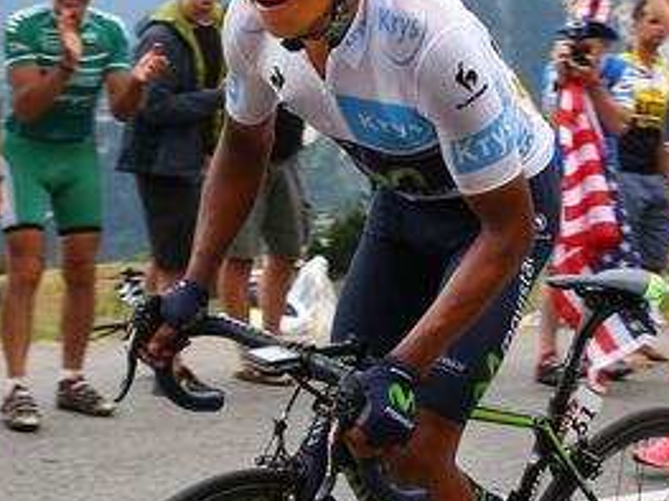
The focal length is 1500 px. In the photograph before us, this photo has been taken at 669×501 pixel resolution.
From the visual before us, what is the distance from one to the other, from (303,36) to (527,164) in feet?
2.33

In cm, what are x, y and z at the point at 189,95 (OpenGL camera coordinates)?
(-73, 79, -772)

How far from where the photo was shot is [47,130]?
281 inches

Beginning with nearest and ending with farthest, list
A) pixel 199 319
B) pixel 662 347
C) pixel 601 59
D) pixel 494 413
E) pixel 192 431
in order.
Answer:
pixel 199 319 → pixel 494 413 → pixel 192 431 → pixel 601 59 → pixel 662 347

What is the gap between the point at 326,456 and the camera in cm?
299

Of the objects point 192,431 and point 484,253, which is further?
point 192,431

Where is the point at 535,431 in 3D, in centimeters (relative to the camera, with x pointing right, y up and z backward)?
(49, -44, -361)

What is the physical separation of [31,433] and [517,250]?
4.30 metres

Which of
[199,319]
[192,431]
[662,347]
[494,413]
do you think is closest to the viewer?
[199,319]

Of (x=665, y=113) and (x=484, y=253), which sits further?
(x=665, y=113)

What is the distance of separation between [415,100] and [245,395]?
16.6ft

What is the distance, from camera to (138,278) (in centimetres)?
309

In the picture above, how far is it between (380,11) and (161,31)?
191 inches

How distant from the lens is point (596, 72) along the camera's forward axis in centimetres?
830

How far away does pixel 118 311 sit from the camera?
17.2 m

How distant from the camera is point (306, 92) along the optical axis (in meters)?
3.21

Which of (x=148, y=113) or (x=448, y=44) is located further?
(x=148, y=113)

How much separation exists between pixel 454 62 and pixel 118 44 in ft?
15.1

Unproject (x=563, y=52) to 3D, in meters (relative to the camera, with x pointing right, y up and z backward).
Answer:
(1.27, 1.10, -8.24)

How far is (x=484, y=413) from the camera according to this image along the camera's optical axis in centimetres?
346

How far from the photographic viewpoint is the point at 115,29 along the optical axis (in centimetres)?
737

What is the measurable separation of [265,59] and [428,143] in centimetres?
41

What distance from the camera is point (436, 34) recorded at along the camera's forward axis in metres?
2.97
